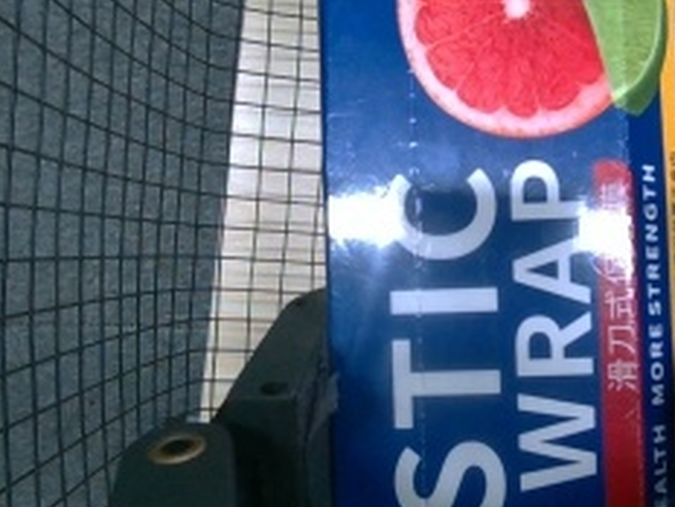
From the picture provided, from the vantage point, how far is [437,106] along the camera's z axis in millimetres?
84

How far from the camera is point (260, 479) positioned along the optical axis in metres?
0.075

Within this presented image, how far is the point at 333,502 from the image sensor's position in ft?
0.272

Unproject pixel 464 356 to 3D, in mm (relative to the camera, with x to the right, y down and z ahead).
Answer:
(17, 14, 81)

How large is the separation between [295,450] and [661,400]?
0.156 feet

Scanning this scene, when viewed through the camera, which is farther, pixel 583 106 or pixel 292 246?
pixel 292 246

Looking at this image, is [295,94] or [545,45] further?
[295,94]

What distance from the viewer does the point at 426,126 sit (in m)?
0.084

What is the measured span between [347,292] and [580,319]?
0.101ft

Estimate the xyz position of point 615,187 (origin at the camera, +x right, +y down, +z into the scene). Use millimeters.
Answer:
(37, -9, 79)

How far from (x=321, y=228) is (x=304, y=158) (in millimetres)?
34

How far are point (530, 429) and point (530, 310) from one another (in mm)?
16

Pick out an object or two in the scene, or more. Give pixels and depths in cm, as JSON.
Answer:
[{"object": "plastic wrap box", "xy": [498, 304], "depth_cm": 8.1}]

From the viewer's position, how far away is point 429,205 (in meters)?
0.083

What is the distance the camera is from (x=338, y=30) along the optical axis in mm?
87

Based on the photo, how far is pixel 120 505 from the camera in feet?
0.206

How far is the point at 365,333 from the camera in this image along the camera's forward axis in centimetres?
8.3

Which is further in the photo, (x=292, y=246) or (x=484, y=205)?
(x=292, y=246)
